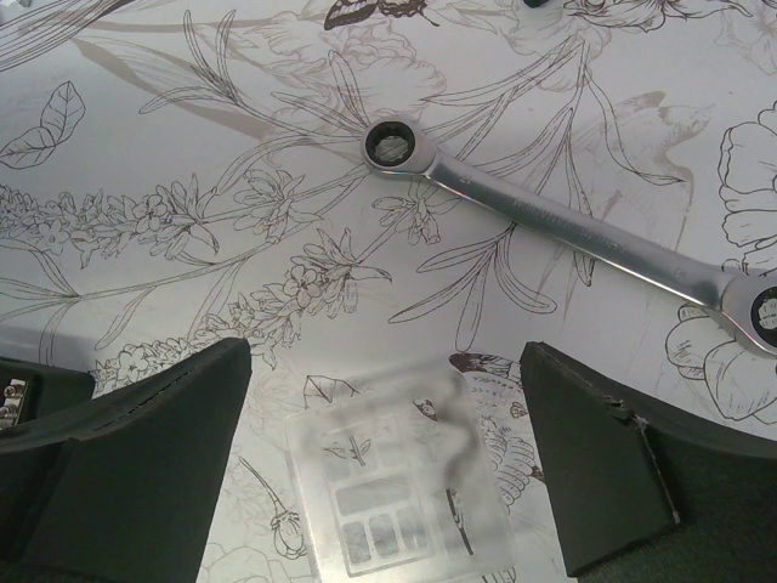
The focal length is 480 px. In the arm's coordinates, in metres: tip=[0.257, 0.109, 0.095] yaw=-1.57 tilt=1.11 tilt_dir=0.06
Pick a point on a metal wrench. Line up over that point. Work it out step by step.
Metal wrench: at (741, 300)
Going straight down, the gripper lands at: (405, 371)
Offset right in the picture ≈ 0.153 m
Offset up in the picture ≈ 0.029 m
Picture right, in the arm's axes = (cos(yaw), sin(yaw)) = (cos(-1.57), sin(-1.57)) = (0.001, -1.000)
Picture up, in the arm's axes = (-sin(yaw), cos(yaw)) = (1.000, 0.001)
Move = offset right × picture right + offset up × picture up = 0.153 × (0.001, -1.000) + 0.029 × (1.000, 0.001) = (0.029, -0.153) m
New position = tip + move = (0.257, 0.109) + (0.029, -0.153) = (0.286, -0.044) m
Distance to move = √(0.029² + (-0.153)²) = 0.156 m
Lined up before moving (within 0.02 m)? 0.156 ≥ 0.02, so no
